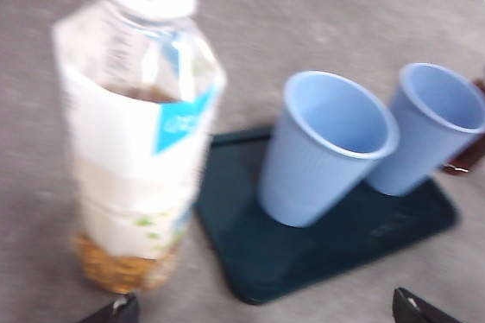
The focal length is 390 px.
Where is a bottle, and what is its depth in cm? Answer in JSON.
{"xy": [142, 77], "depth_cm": 14.0}
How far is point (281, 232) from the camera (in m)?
0.337
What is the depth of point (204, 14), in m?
0.495
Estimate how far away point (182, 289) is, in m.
0.286
